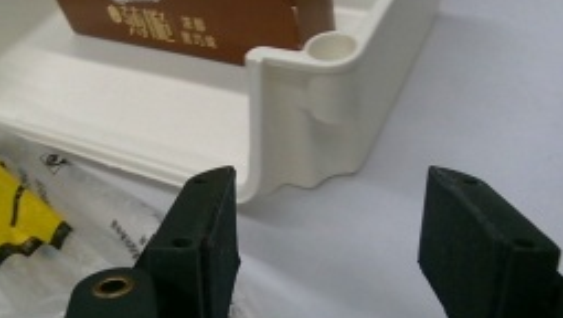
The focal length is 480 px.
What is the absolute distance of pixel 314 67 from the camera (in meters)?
0.15

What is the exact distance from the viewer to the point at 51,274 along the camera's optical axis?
17.1cm

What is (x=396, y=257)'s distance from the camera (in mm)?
187

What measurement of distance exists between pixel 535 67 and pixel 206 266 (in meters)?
0.24

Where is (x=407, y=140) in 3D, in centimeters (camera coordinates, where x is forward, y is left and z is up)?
(23.0, -6.0, 0.9)

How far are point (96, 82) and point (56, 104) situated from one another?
2.7cm

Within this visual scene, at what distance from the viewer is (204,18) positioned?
0.27m

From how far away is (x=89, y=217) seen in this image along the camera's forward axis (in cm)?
19.0

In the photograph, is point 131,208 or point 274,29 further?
point 274,29

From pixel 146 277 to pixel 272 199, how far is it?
0.479 ft

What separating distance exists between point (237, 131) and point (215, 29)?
0.07 meters

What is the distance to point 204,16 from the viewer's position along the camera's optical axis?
0.896ft

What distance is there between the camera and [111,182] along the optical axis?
24.1 centimetres

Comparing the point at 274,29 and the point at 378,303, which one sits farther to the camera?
the point at 274,29

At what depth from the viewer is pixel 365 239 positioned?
195mm

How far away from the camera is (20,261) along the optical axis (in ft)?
0.56

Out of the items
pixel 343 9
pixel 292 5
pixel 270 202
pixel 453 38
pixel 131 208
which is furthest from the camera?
pixel 343 9

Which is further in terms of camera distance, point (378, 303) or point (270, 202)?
point (270, 202)

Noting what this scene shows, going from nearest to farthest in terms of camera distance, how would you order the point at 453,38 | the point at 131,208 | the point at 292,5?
the point at 131,208
the point at 292,5
the point at 453,38

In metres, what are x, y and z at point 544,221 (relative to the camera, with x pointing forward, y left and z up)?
(0.188, -0.105, -0.025)

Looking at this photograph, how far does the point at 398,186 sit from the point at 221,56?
0.14 m

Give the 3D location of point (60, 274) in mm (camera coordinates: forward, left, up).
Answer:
(172, 80, -42)

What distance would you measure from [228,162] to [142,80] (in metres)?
0.10
